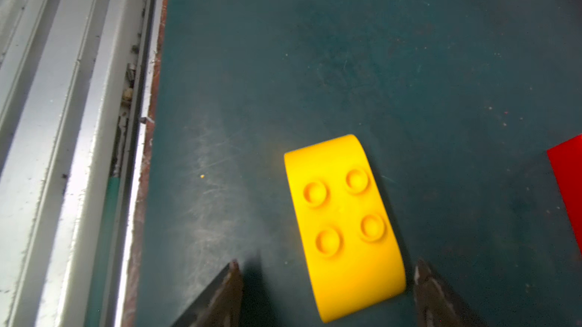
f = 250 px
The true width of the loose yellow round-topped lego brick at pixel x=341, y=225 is 1.3 inches.
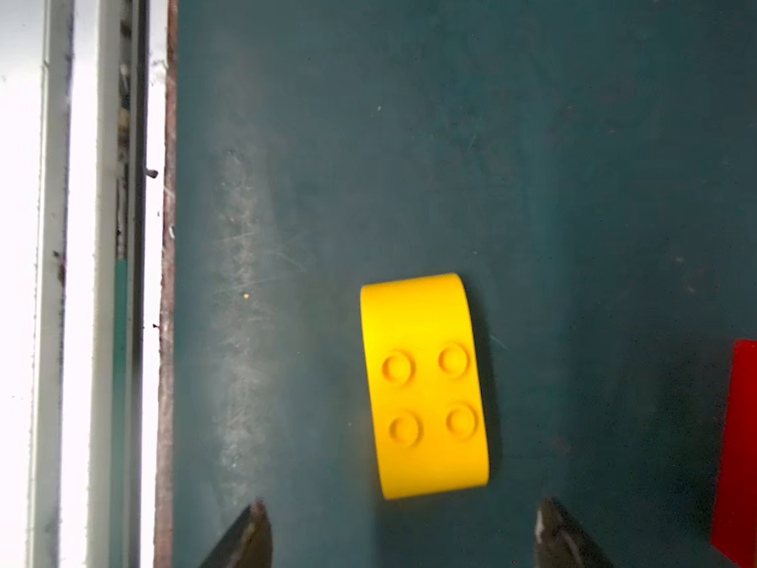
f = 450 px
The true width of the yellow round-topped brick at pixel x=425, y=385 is 1.3 inches.
